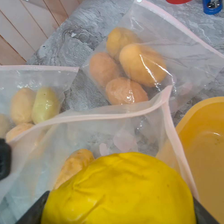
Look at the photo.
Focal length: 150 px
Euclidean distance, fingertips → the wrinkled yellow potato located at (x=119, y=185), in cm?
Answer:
Approx. 3.5 centimetres.
